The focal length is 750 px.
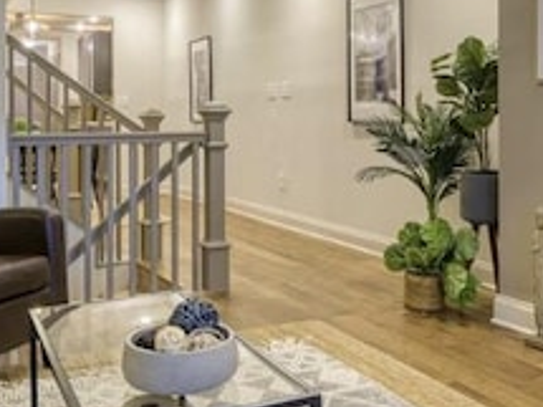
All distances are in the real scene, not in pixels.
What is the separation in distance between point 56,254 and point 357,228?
8.83 ft

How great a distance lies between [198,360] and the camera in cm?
148

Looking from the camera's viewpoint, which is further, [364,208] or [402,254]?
[364,208]

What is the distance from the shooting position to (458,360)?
295cm

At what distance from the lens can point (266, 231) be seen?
19.3ft

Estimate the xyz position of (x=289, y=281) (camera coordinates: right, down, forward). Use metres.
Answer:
(0.08, 0.42, 4.21)

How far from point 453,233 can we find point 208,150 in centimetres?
130

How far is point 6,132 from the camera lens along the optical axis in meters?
3.44

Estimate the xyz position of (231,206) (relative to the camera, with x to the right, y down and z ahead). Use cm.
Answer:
(-39, 1, 700)

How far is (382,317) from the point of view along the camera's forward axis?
11.4 ft

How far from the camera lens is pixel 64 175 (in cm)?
352

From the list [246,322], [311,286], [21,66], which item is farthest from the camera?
[21,66]

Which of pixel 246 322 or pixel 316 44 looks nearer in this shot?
pixel 246 322

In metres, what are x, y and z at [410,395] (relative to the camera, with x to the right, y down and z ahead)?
(0.44, 0.62, 2.57)

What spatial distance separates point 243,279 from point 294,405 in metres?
2.80

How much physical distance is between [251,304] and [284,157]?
2.46m

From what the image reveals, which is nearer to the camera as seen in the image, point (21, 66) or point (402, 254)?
point (402, 254)

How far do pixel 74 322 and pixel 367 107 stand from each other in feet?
10.8

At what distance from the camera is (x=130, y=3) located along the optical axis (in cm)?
805

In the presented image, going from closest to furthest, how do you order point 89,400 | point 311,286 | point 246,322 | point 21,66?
1. point 89,400
2. point 246,322
3. point 311,286
4. point 21,66

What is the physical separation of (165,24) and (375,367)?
6230 mm

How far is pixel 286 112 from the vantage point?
19.6 feet

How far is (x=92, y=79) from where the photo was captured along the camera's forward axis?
805 centimetres
